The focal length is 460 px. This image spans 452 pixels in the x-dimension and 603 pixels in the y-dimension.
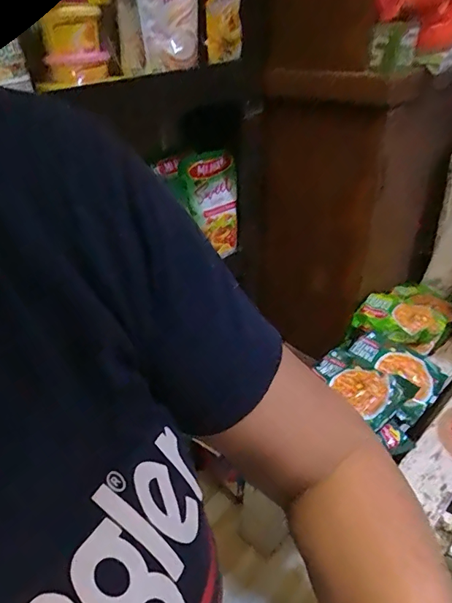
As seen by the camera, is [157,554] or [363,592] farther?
[363,592]

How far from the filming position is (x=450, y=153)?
0.92m

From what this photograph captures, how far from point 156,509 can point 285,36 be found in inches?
29.88

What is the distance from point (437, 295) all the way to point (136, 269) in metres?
0.81

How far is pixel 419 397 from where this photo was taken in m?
0.70

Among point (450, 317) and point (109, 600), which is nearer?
point (109, 600)

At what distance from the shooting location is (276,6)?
29.36 inches

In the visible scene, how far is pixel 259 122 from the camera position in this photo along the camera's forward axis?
2.561 feet

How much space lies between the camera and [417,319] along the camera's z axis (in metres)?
0.75

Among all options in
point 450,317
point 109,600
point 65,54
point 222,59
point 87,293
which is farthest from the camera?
point 450,317

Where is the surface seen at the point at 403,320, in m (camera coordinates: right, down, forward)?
(0.288, 0.033, 0.753)

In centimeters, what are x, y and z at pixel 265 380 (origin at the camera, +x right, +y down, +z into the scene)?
(2.1, 4.3, 24.5)

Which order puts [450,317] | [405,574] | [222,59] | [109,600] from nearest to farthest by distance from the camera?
[109,600]
[405,574]
[222,59]
[450,317]

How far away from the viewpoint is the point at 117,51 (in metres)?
0.63

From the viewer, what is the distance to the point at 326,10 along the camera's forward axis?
71.2cm

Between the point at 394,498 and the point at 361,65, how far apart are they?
25.22 inches

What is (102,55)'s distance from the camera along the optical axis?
0.60m

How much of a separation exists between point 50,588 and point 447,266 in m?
0.96

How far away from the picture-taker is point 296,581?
76.9 cm

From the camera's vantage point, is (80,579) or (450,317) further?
(450,317)

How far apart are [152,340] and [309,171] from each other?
0.65m

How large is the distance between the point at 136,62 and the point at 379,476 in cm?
58.3

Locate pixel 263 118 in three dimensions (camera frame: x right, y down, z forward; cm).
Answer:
(6.0, -29.6, 77.5)
